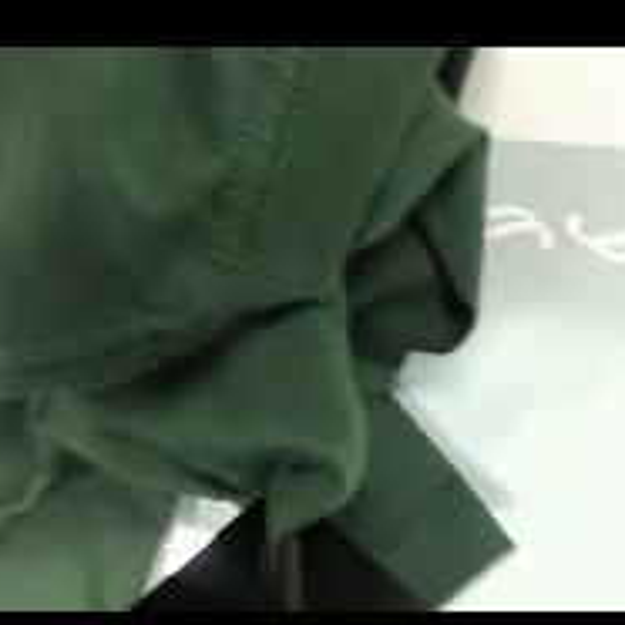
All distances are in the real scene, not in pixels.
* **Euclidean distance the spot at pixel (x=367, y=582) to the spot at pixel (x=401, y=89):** 9.5 centimeters
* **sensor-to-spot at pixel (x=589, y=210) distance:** 17.0 centimeters
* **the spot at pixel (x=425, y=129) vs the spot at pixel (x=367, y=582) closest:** the spot at pixel (x=367, y=582)
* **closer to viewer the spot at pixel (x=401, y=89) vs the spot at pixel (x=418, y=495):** the spot at pixel (x=401, y=89)
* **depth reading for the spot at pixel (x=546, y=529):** 18.7 centimeters
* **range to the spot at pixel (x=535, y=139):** 17.3 centimeters
